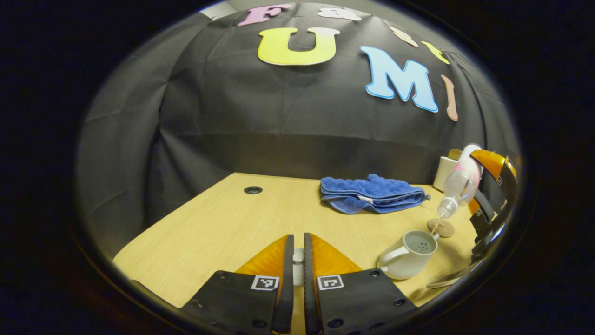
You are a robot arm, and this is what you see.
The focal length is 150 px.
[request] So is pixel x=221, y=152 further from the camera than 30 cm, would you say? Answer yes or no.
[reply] Yes.
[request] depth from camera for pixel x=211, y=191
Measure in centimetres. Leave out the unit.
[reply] 38.9
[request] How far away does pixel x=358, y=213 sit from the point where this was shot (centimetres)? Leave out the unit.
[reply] 34.4
